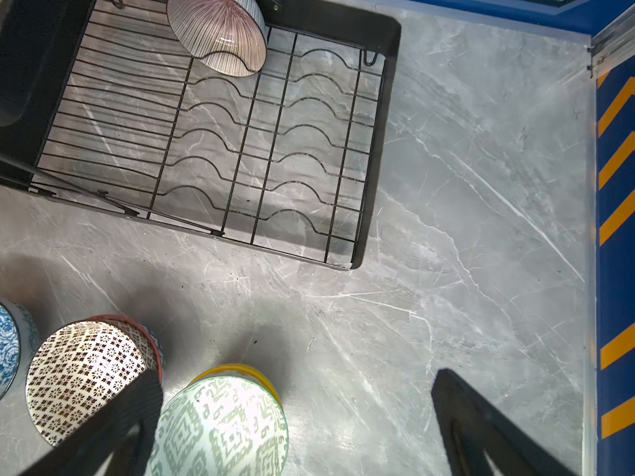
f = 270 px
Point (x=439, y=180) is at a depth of 36.9 centimeters.
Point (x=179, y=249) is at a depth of 32.7 centimeters.
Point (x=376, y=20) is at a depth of 31.7 centimeters.
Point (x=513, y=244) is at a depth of 36.8 centimeters.
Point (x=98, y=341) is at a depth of 23.8 centimeters.
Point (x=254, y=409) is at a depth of 24.8 centimeters.
